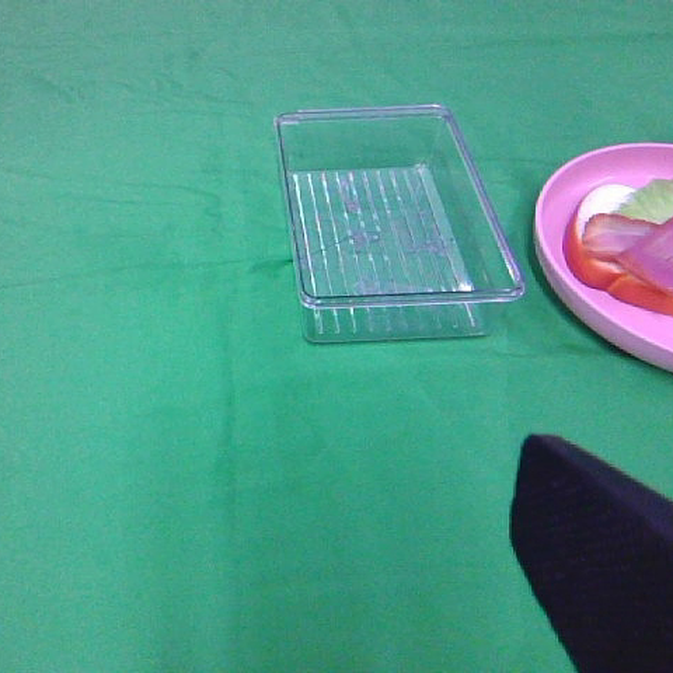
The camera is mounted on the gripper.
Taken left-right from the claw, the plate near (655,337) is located 26.7 centimeters right.
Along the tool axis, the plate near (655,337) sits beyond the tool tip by 29.8 centimeters.
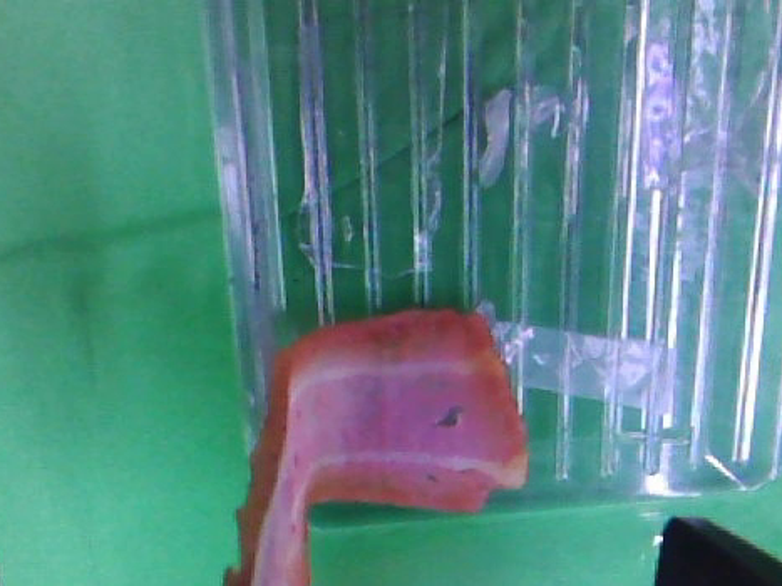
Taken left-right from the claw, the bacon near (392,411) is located 1.7 centimeters right.
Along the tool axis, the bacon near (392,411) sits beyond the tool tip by 7.0 centimeters.
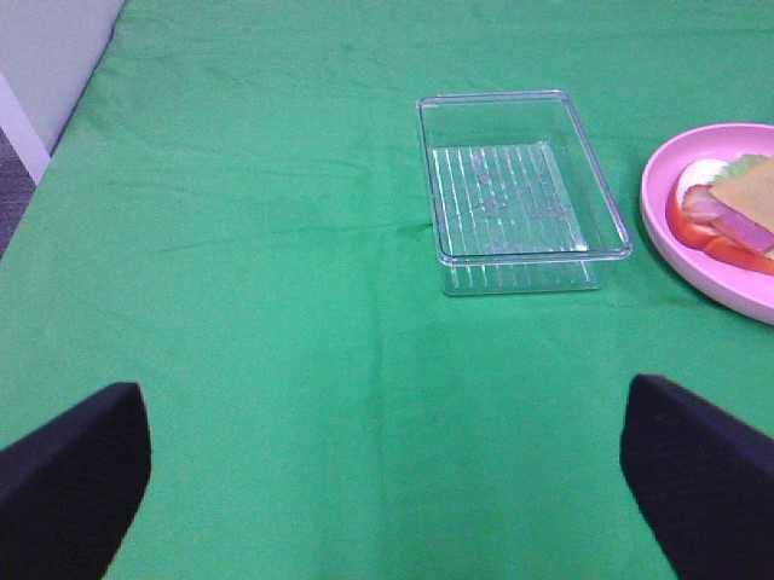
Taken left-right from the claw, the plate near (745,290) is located 26.7 centimeters right.
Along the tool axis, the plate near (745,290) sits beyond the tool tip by 29.8 centimeters.
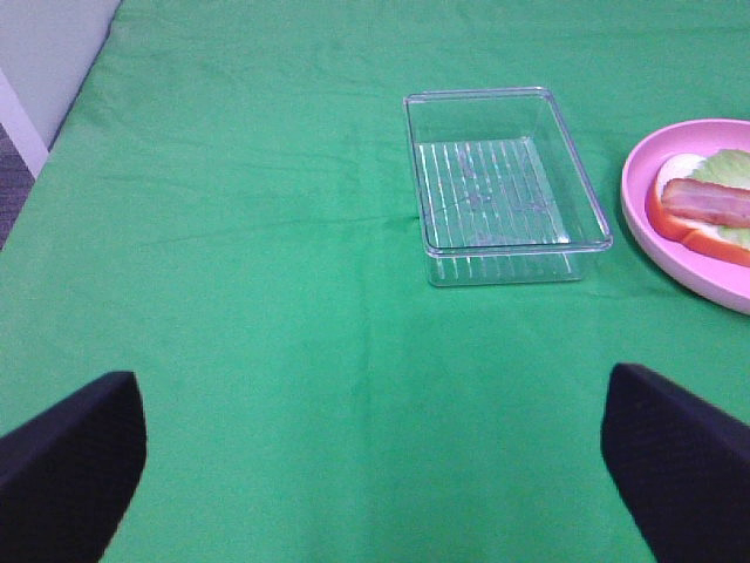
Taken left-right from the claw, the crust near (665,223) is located 23.7 centimeters right.
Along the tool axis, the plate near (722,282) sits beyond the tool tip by 29.8 centimeters.
